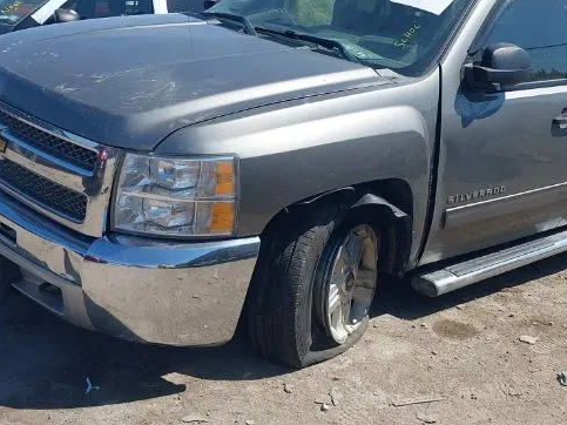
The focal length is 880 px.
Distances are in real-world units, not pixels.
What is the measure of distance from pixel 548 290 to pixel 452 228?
1.25 m

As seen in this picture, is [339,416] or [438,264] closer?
[339,416]

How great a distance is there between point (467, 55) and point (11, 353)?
2.55 meters

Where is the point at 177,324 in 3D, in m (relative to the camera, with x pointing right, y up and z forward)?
(-0.41, -0.44, 3.51)

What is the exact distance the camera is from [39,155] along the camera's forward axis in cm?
367

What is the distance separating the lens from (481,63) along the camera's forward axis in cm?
422

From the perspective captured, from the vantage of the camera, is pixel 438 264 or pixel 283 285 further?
pixel 438 264

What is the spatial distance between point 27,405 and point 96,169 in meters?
1.02

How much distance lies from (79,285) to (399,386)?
1502 millimetres

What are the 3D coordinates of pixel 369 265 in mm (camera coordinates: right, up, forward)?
(419, -260, 4301)

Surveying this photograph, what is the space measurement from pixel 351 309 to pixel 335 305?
0.24 meters

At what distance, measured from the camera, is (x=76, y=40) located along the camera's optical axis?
4.36 m

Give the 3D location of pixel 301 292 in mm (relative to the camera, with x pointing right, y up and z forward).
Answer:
(76, -340, 3766)

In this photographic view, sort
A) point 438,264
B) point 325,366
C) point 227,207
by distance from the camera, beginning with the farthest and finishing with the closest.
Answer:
point 438,264, point 325,366, point 227,207

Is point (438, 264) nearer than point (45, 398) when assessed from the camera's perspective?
No

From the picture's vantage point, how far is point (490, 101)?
435 centimetres

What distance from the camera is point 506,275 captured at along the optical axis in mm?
5566

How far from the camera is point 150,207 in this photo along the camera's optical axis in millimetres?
3414

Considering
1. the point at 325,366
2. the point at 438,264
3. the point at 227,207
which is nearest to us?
the point at 227,207

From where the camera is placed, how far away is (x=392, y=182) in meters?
4.06

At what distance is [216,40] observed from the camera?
440 centimetres

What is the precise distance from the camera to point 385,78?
13.3ft

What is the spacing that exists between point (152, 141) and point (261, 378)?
125cm
